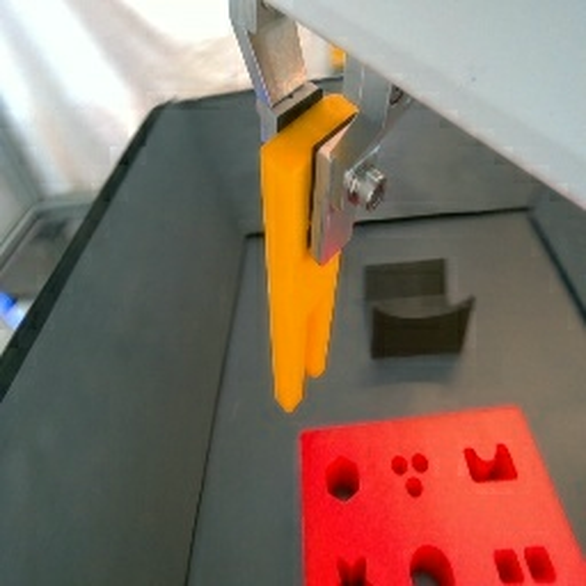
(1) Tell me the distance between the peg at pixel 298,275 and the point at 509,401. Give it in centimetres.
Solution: 39.3 centimetres.
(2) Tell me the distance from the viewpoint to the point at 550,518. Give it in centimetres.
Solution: 31.0 centimetres.
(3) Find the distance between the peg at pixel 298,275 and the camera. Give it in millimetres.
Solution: 153 millimetres.
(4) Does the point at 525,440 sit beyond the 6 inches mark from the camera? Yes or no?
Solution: Yes.
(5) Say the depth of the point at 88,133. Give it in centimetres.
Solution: 85.1 centimetres.
